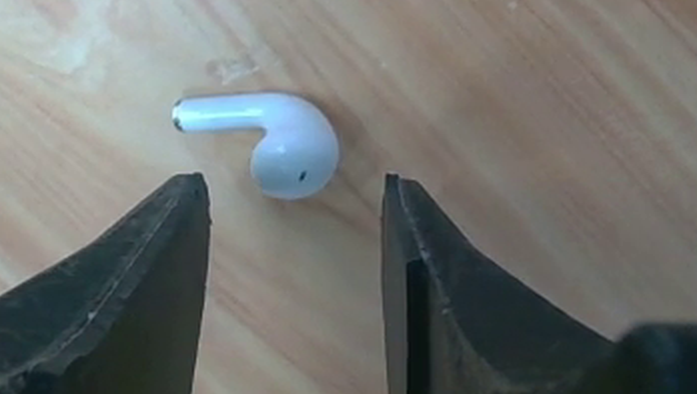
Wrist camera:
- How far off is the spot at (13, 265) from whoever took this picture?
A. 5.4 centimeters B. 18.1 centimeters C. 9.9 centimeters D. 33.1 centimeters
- B
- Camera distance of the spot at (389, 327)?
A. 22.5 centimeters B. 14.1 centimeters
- B
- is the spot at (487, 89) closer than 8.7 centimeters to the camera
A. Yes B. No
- B
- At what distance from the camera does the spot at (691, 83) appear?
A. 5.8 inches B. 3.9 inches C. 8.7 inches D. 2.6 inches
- A
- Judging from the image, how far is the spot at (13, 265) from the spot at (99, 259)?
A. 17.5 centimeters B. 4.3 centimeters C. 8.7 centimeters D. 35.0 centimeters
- C
